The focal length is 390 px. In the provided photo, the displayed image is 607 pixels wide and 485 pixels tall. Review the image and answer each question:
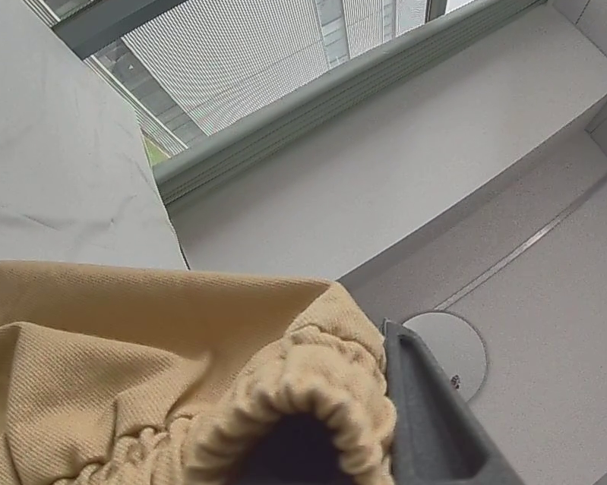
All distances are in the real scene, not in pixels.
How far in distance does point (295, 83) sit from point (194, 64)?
0.577 meters

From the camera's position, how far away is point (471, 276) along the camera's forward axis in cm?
251.0

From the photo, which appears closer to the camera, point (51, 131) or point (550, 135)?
point (51, 131)

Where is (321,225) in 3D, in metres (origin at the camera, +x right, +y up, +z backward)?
(0.093, 0.088, -2.055)

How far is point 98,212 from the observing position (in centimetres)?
89.2

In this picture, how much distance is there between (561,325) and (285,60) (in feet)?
7.936

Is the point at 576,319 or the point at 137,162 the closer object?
the point at 137,162

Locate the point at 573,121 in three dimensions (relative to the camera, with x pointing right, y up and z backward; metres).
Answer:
(1.622, 0.645, -1.941)

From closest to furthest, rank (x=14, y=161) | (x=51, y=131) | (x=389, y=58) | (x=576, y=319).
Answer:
(x=14, y=161), (x=51, y=131), (x=389, y=58), (x=576, y=319)

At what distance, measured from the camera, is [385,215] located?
2011 millimetres

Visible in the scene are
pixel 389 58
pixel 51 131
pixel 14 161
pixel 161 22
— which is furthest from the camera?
pixel 389 58

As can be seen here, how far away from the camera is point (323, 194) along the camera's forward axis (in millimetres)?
2076

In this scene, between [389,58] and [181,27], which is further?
[389,58]

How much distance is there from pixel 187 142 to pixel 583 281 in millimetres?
2662

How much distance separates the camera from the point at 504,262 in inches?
97.52

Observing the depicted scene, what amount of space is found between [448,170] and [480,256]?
822 mm

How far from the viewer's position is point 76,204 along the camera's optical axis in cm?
80.8

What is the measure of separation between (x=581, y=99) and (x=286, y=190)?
1.844m

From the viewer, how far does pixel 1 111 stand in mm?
649

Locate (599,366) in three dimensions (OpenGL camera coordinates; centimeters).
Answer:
(194.4, -98.0, -229.0)

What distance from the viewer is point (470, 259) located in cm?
252.0

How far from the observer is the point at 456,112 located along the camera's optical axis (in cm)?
201.7

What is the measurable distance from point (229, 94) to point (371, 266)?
116.6 centimetres
